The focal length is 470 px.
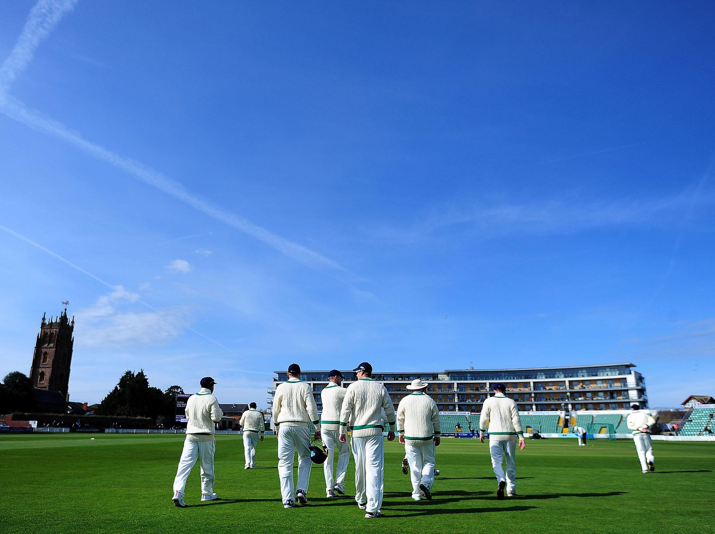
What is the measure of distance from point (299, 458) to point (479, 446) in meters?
32.2

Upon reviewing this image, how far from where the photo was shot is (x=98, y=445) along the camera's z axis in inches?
1123

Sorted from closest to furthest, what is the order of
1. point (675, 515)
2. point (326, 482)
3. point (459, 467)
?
point (675, 515), point (326, 482), point (459, 467)

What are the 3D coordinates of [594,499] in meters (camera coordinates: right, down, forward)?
(4.47, 4.38, 8.92)

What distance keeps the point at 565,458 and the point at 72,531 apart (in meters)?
22.0

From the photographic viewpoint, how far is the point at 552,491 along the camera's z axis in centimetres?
1018

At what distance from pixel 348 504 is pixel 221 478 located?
5.75 meters

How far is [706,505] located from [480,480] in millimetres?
5087

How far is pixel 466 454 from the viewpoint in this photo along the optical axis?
24938mm

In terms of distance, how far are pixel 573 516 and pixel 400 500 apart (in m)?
3.11

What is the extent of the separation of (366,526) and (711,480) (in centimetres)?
1116

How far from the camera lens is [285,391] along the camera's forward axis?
8906mm

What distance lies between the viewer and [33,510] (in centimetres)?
736

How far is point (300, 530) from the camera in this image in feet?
19.9

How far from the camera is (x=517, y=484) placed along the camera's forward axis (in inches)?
457

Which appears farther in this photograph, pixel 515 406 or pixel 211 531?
pixel 515 406

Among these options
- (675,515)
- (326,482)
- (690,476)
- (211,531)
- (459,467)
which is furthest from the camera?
(459,467)

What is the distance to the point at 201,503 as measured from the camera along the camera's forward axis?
8500mm

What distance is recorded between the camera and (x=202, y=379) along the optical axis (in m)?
9.40

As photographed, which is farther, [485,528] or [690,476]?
[690,476]

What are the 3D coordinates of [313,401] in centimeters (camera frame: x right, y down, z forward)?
(-77, 234, 827)

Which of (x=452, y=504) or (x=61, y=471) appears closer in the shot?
(x=452, y=504)

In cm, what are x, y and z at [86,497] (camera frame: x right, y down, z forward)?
(-507, 430, 885)
